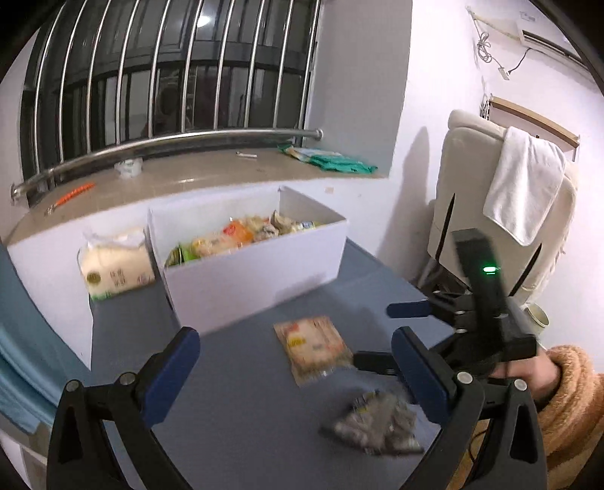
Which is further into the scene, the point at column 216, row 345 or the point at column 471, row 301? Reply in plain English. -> the point at column 216, row 345
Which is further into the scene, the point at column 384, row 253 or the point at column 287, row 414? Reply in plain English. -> the point at column 384, row 253
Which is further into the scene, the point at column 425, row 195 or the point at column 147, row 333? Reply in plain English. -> the point at column 425, row 195
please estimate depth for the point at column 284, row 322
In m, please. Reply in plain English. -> 0.332 m.
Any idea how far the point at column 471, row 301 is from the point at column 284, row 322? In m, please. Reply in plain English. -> Around 0.252 m.
